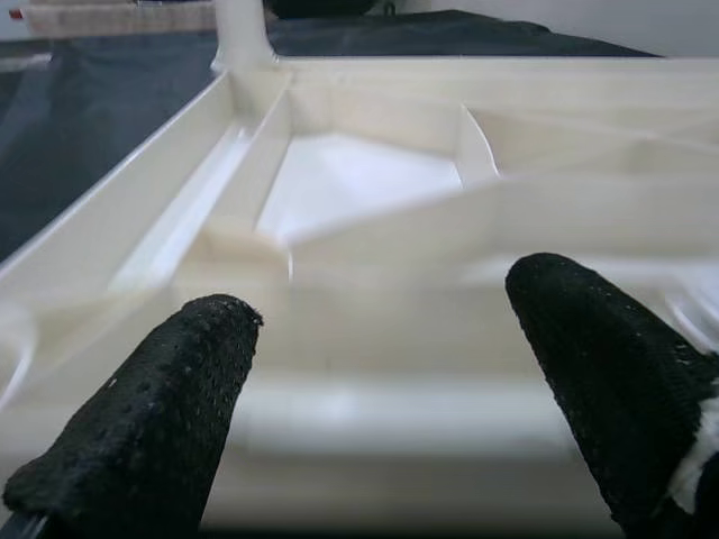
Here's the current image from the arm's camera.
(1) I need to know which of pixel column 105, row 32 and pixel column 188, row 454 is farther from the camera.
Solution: pixel column 105, row 32
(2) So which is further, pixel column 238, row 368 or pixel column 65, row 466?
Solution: pixel column 238, row 368
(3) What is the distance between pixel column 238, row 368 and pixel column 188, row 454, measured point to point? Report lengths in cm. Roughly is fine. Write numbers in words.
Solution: two centimetres
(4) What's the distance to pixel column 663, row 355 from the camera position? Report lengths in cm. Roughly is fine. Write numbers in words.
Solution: six centimetres
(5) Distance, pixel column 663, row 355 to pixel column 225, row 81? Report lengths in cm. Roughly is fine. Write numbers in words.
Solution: thirty-four centimetres
